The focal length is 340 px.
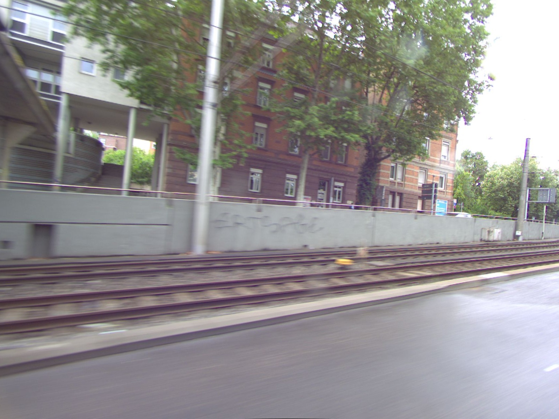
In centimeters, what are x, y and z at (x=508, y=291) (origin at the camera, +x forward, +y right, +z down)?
(659, 449, 154)

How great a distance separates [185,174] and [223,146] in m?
3.76

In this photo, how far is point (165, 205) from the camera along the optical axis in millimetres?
11812

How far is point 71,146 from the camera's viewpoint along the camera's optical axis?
26.3 metres

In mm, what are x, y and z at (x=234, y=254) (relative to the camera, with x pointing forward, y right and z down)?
(11856, -1555, 1470)

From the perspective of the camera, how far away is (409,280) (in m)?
8.30

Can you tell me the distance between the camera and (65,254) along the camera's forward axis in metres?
10.3

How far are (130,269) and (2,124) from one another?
16687 mm

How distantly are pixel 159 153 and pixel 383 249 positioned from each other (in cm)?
2044

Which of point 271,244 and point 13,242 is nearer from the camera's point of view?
point 13,242

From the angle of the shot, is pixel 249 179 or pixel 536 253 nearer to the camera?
pixel 536 253

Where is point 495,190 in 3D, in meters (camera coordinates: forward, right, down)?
(59.87, 38.41, -3.30)

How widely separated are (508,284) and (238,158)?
949 inches

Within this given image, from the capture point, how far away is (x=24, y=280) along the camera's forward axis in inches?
283

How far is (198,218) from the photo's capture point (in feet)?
39.3

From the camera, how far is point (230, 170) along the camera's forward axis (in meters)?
28.9

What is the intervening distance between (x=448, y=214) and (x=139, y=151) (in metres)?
37.2

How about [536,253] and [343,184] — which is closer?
[536,253]

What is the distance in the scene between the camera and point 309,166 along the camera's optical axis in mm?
32108

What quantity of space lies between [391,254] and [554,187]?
7632 centimetres

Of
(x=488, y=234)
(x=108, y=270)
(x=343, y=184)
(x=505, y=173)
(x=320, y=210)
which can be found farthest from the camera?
(x=505, y=173)

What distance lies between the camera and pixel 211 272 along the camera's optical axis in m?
8.52

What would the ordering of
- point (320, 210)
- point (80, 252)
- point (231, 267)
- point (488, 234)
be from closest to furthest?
point (231, 267), point (80, 252), point (320, 210), point (488, 234)
